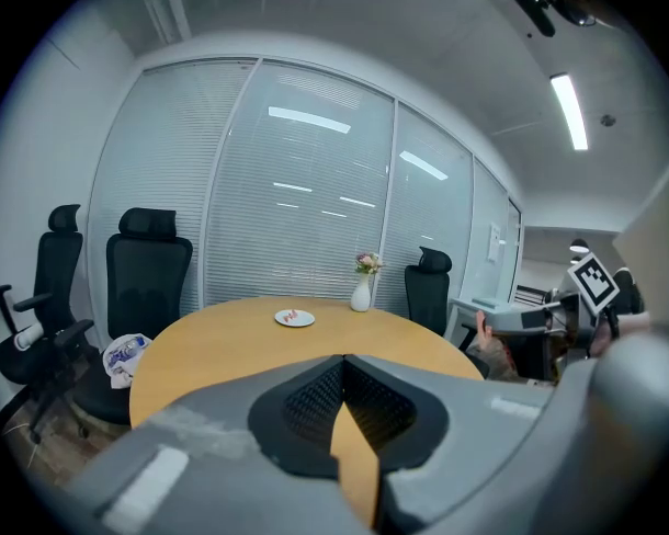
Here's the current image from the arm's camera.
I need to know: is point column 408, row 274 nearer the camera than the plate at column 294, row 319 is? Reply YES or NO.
NO
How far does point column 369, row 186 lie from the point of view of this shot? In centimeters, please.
approx. 101.1cm
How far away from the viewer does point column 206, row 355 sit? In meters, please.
approx. 0.315m
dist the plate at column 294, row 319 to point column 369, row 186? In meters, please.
approx. 0.917m
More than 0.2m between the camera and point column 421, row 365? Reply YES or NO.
YES
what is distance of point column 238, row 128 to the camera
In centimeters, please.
approx. 72.7cm
